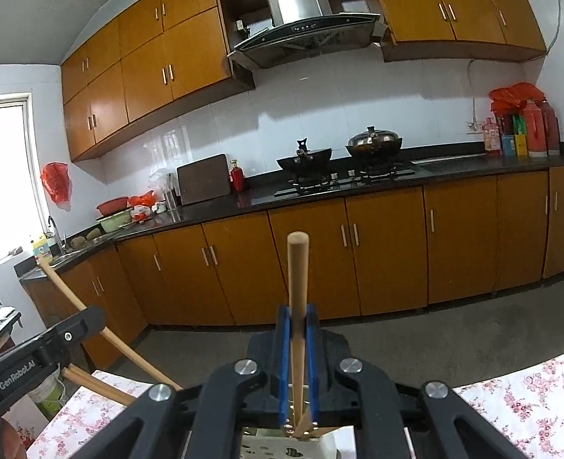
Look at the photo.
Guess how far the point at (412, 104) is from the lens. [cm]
around 151 centimetres
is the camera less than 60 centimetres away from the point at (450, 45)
no
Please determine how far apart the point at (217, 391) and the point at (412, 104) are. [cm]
around 188 centimetres
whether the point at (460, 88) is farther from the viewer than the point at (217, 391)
yes
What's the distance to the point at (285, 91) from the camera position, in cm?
around 168 centimetres
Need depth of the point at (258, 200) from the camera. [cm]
around 146 centimetres
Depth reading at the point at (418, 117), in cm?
around 153 centimetres
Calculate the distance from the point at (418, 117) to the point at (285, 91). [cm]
around 88 centimetres
